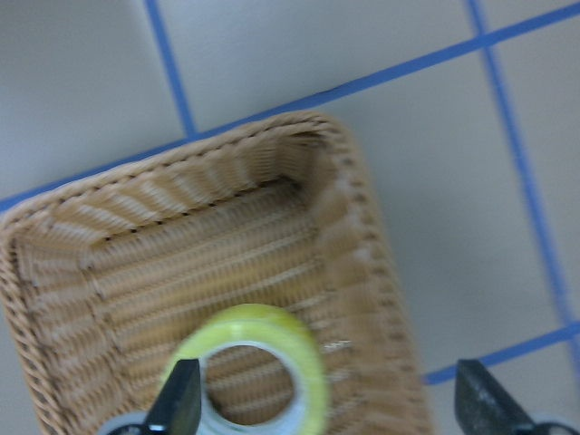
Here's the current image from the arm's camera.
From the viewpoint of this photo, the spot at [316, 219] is 326 millimeters away.
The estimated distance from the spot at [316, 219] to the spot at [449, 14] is 194 millimeters.
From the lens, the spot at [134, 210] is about 299 millimeters away.
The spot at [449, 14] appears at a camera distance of 332 millimeters.
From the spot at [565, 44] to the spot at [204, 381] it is 387 millimeters.
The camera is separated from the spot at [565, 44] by 332 millimeters.
